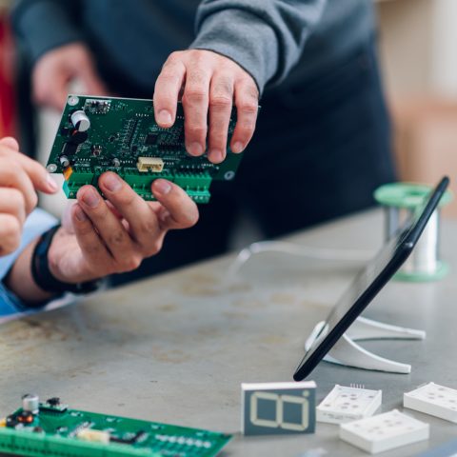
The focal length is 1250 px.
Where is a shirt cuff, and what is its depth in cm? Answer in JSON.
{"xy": [241, 42], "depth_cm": 112.2}
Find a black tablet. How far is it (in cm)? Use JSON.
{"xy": [369, 282], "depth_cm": 100.2}
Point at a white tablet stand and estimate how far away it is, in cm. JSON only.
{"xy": [361, 354], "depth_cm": 104.4}
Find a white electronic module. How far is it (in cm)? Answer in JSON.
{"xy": [348, 405], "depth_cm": 95.7}
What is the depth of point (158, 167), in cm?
109.8
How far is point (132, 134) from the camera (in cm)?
107.2
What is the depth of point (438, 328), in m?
1.16
